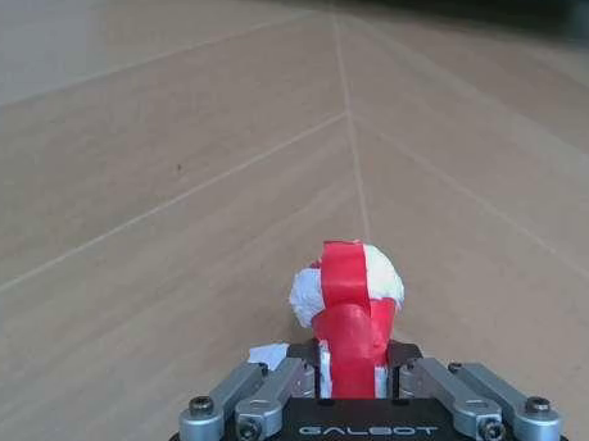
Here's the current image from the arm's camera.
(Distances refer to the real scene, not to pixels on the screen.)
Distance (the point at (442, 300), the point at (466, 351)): 3.5 centimeters.
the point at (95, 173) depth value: 32.0 centimeters.
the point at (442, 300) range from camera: 29.4 centimeters.
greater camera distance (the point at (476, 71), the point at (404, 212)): The point at (476, 71).
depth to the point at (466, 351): 27.2 centimeters.
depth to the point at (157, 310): 26.0 centimeters.
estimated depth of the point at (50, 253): 27.5 centimeters.
